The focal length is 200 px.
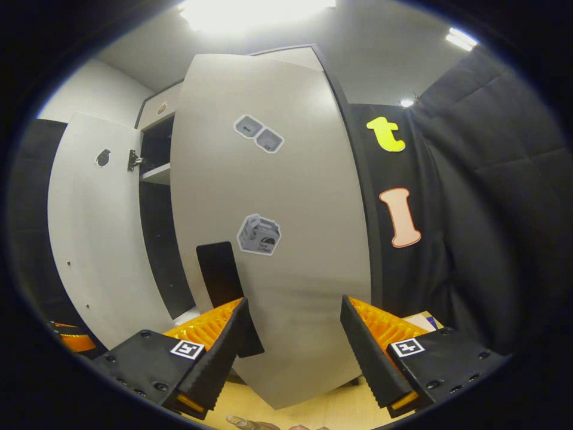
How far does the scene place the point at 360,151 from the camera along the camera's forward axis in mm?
282

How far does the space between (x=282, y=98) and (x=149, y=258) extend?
51.2cm

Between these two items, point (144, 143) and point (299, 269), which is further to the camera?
point (144, 143)

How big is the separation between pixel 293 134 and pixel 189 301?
600 mm

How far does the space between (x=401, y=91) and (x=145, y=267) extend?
5.519ft

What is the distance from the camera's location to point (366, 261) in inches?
11.16

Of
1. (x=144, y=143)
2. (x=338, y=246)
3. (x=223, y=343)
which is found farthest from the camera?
(x=144, y=143)

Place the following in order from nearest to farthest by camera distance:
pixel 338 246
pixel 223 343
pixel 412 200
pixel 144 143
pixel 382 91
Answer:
pixel 223 343, pixel 338 246, pixel 144 143, pixel 412 200, pixel 382 91

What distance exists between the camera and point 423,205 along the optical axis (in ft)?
2.633

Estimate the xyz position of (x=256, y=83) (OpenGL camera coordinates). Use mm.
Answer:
(-64, 303, -297)

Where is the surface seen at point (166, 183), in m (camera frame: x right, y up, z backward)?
(-0.369, 0.111, -0.495)

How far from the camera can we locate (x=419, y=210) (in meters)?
0.805

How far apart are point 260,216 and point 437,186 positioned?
99.0cm

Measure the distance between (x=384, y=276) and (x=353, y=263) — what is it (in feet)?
2.181

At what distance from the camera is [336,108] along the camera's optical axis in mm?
283

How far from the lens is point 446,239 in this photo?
0.714 m

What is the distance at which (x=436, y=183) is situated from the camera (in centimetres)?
77.9

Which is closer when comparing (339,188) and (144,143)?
(339,188)

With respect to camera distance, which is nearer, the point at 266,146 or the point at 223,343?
the point at 223,343

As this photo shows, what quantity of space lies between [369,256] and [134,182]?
543 mm

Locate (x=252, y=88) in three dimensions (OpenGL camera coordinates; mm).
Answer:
(-70, 288, -296)

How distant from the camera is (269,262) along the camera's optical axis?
0.932 ft

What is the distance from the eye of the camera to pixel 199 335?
0.272 feet
